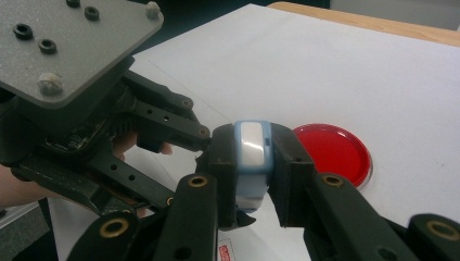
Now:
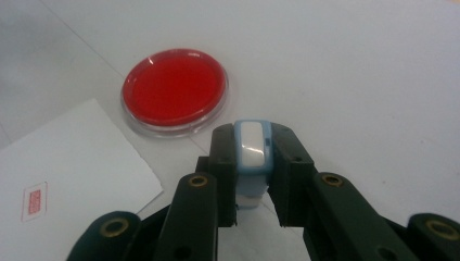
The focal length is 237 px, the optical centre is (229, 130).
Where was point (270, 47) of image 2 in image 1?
[390, 119]
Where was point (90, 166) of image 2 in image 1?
[261, 226]
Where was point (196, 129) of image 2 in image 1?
hidden
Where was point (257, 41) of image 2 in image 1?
[375, 114]
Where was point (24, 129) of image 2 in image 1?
hidden
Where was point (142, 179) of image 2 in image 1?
hidden
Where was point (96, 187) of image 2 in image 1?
[272, 246]
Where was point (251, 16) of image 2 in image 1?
[360, 90]
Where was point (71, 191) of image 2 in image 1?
[251, 249]
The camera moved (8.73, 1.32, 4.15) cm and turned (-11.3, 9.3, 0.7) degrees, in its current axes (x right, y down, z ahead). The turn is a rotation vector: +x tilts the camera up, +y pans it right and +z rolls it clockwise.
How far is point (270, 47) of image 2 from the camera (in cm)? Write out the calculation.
Match in image 1: (390, 119)
Lens distortion: small
Corrected for the turn = (390, 119) rotated by (11.3, -9.3, -0.7) degrees = (342, 73)
Parallax in x = 342 - 270 = 72 px
Pixels from centre = 342 - 229 = 113 px
Depth = (focal length · move right - pixels from centre · move ahead) / parallax = (237 · 8.73 - 113 · 4.15) / 72 = (2069.01 - 468.95) / 72 = 1600.06 / 72 = 22.2 cm
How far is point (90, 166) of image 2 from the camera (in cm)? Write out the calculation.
Match in image 1: (261, 226)
Lens distortion: small
Corrected for the turn = (261, 226) rotated by (11.3, -9.3, -0.7) degrees = (222, 174)
Parallax in x = 222 - 90 = 132 px
Pixels from centre = 222 - 229 = -7 px
Depth = (focal length · move right - pixels from centre · move ahead) / parallax = (237 · 8.73 - (-7) · 4.15) / 132 = (2069.01 - (-29.05)) / 132 = 2098.06 / 132 = 15.9 cm
